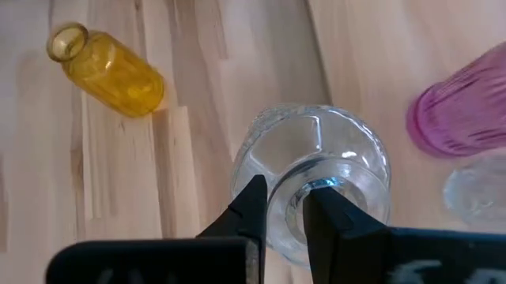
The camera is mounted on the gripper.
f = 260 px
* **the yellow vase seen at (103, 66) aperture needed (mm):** 53
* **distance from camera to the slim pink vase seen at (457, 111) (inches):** 6.9
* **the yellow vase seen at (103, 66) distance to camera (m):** 0.219
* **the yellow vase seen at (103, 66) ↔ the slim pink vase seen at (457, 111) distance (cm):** 27.9
